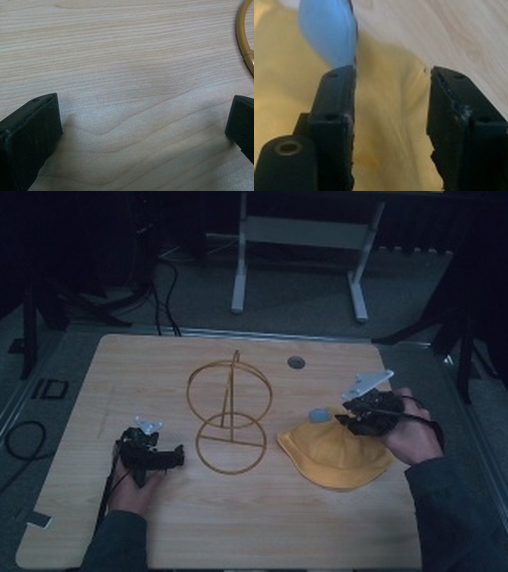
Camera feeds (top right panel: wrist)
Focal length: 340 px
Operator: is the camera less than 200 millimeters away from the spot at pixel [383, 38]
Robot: No
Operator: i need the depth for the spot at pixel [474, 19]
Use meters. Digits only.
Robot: 0.332
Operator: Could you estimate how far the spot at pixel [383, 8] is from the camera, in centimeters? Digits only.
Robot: 29.9
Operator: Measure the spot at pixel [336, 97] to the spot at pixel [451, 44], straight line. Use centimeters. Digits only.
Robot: 24.7
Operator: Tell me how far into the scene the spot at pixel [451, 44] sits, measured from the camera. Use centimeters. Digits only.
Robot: 31.6
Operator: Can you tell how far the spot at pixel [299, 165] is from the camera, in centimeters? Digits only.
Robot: 6.5
